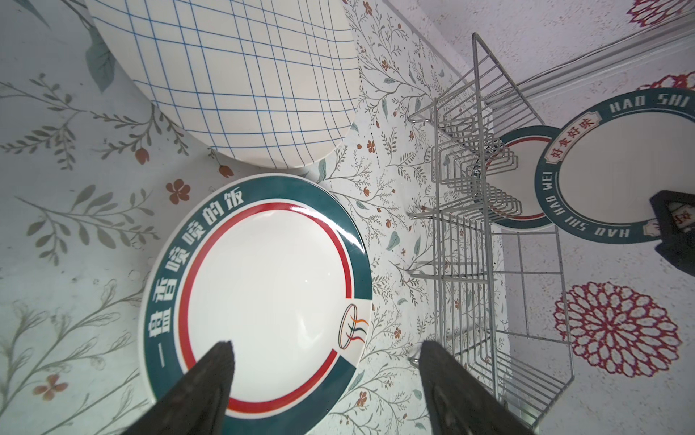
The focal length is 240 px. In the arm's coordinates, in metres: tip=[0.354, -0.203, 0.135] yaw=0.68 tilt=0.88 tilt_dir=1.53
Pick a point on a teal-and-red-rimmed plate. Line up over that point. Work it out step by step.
Teal-and-red-rimmed plate: at (602, 206)
Going straight down, the gripper lands at: (232, 303)
Error right in the image ≈ 0.428 m
Error up in the image ≈ 0.095 m
Image right, in the arm's axes = (cos(yaw), sin(yaw)) = (cos(0.68), sin(0.68)) = (0.778, 0.629)
Image up, in the arm's axes = (-sin(yaw), cos(yaw)) = (-0.629, 0.778)
Move = error right × image right + error up × image up = 0.428 × (0.778, 0.629) + 0.095 × (-0.629, 0.778) = (0.273, 0.343) m
New position = tip + move = (0.354, -0.203) + (0.273, 0.343) = (0.627, 0.140) m
Distance to move = √(0.273² + 0.343²) = 0.438 m
Lined up before the move (within 0.02 m)? 0.438 ≥ 0.02, so no
